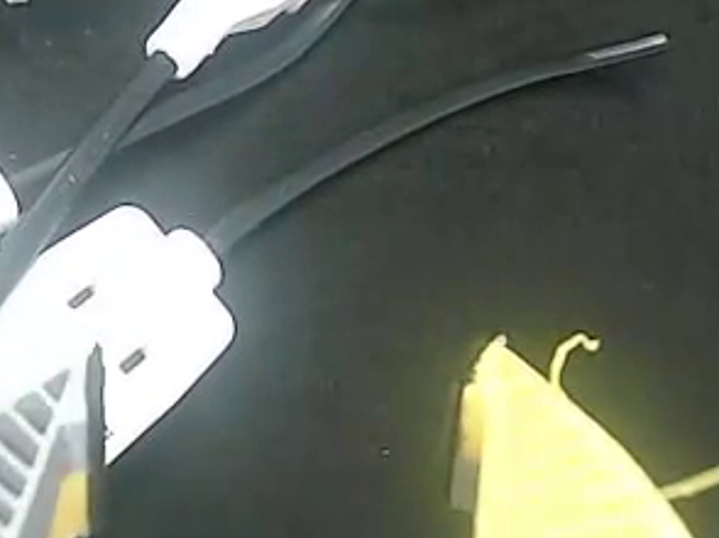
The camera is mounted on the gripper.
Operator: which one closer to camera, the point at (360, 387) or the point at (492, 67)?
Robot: point at (360, 387)
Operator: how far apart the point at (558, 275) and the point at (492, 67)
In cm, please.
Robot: 4.7
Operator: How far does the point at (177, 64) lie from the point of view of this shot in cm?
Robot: 19.3
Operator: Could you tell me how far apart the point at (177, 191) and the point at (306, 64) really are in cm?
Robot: 4.1
